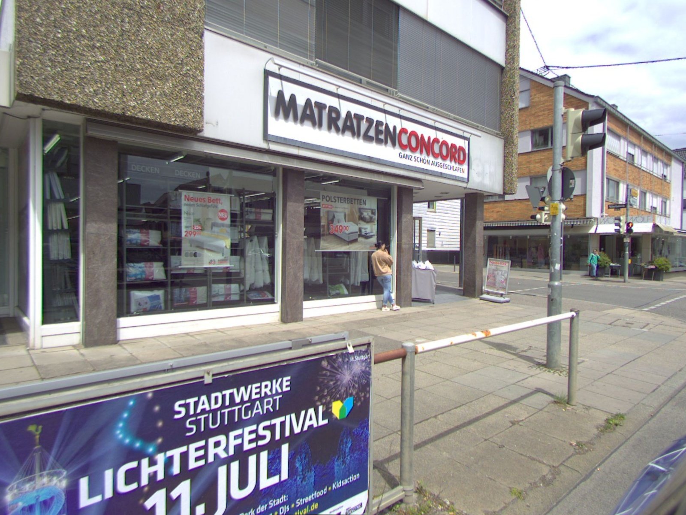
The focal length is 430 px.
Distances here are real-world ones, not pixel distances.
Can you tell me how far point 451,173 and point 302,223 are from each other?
3.94 meters

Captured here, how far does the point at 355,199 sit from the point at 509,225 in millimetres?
22830

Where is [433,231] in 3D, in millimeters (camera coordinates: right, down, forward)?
(7348, -2073, 35232)

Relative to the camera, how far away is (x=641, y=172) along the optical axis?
30.4m

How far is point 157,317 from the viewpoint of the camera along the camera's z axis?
6290 mm

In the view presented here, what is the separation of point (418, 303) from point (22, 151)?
8739mm

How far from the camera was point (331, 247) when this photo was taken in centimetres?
879

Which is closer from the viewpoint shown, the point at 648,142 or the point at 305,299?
the point at 305,299

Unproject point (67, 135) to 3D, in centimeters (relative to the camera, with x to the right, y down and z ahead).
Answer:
(-426, -181, 633)

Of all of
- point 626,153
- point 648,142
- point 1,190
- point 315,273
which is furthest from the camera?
point 648,142

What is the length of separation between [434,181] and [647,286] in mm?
13716

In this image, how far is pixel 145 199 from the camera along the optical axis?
6.91 meters

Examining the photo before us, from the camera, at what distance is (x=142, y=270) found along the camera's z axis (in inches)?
269

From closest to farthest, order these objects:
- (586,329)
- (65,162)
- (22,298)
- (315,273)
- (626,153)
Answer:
(65,162)
(22,298)
(586,329)
(315,273)
(626,153)

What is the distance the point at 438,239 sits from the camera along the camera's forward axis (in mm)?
35644

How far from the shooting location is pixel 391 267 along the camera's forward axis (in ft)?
30.6

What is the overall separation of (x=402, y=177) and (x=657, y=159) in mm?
32700

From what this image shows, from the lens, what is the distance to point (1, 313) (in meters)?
6.83

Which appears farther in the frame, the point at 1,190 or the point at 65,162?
the point at 1,190

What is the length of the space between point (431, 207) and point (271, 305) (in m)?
29.0

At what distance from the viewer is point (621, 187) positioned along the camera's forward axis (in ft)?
92.5

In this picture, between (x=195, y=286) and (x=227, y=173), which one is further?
(x=227, y=173)

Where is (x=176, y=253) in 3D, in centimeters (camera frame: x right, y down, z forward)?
(-287, -6, 721)
